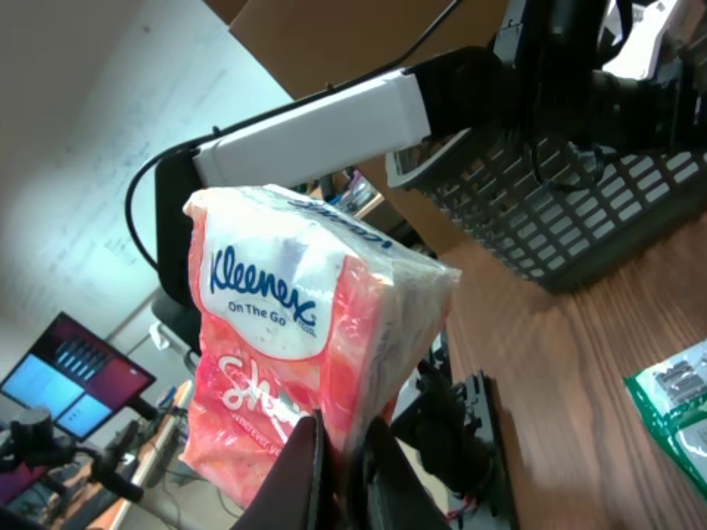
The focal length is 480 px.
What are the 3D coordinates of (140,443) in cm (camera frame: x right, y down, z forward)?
(-74.0, 62.2, 164.0)

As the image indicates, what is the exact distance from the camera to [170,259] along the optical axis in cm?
37.1

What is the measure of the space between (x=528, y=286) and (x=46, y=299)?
3.76 metres

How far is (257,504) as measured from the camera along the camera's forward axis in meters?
0.06

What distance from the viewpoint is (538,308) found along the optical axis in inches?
26.77

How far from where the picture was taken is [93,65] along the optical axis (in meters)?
2.70

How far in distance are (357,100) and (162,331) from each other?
3.42 m

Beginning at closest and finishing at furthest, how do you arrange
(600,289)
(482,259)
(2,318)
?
(600,289), (482,259), (2,318)

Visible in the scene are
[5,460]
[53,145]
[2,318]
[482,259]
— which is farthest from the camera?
[2,318]

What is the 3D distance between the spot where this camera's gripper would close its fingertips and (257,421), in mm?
31

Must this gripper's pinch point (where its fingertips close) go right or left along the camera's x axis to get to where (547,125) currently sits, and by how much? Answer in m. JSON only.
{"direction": "right", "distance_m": 0.154}

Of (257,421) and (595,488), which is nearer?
(257,421)

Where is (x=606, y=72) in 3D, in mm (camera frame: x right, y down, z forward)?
(202, -154, 383)

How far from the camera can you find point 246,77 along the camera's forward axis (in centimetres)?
267.9

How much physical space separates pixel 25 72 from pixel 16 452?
2.62 meters

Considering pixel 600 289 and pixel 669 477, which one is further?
pixel 600 289

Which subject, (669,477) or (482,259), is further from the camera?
(482,259)

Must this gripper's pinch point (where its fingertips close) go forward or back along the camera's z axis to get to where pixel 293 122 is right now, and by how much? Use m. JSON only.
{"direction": "forward", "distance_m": 0.267}

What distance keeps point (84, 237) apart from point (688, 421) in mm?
3524

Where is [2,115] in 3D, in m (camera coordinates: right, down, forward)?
(-2.158, -0.919, 2.862)

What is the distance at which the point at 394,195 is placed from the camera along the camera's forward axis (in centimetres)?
98.1

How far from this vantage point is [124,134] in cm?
286.9

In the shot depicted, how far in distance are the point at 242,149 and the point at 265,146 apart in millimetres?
18

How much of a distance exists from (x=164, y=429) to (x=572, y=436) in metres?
1.53

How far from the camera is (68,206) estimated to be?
10.216 feet

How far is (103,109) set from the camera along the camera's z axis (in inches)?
110.64

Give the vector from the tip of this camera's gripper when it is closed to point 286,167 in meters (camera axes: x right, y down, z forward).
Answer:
(-0.050, -0.111, 0.276)
